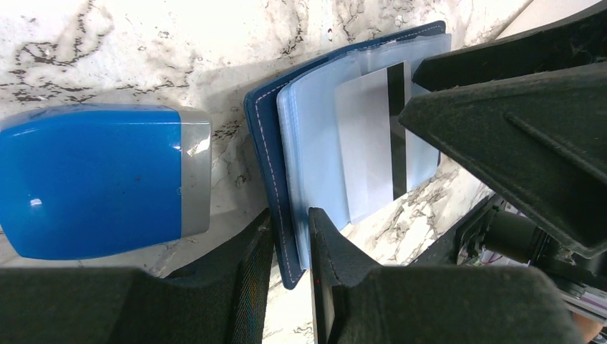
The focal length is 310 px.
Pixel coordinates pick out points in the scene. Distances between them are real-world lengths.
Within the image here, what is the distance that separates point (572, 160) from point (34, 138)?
0.154 metres

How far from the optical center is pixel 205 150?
0.326 ft

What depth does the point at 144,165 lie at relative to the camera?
0.088m

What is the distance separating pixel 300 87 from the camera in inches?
4.94

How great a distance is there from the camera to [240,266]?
7.8cm

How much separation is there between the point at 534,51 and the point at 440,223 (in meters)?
0.223

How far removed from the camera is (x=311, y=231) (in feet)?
0.379

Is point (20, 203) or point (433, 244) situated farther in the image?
point (433, 244)

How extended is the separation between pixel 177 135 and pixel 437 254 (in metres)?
0.344

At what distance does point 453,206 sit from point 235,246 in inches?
12.60

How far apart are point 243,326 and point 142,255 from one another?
6.6 cm

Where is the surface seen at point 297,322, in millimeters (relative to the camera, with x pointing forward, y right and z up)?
(202, -6, -96)

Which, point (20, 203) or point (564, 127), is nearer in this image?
point (20, 203)

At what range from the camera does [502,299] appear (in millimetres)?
32

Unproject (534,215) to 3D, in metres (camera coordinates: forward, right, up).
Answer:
(0.110, 0.082, -0.014)

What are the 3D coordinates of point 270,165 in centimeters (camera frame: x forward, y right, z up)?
(12.8, -1.5, 0.4)

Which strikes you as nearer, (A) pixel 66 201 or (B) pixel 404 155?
(A) pixel 66 201

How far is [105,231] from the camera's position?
8.7cm

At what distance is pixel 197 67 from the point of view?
0.366 feet

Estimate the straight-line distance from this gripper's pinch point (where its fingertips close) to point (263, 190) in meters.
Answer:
0.018

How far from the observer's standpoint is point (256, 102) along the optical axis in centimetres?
11.6

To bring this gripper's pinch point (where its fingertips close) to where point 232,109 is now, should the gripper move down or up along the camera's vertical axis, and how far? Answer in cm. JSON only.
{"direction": "up", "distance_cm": 4.6}

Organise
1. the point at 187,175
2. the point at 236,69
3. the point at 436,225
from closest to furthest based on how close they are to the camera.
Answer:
the point at 187,175
the point at 236,69
the point at 436,225

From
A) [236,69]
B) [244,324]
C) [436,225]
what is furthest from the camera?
[436,225]

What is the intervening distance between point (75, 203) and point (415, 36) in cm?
18.2

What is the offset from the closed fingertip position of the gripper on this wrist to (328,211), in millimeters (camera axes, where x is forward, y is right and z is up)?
(16, 19, 0)

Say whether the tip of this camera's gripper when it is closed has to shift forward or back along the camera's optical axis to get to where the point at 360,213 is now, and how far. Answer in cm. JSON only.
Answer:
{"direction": "forward", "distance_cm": 3.6}
